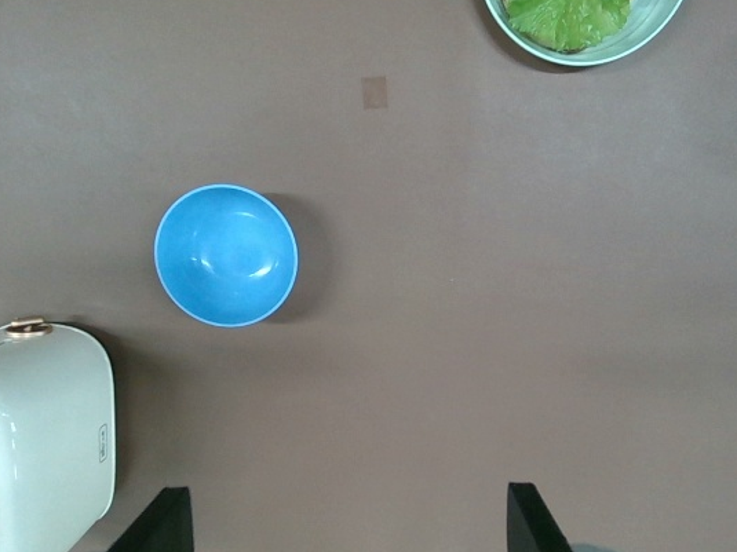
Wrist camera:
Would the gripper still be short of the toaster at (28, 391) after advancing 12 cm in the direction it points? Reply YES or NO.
YES
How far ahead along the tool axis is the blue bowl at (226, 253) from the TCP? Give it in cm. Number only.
38.9
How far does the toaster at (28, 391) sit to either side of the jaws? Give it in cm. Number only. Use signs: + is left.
29.5
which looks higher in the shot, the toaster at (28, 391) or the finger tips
the toaster at (28, 391)
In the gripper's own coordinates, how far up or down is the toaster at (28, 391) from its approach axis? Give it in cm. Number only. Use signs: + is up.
-4.6
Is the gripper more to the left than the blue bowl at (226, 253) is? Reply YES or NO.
NO
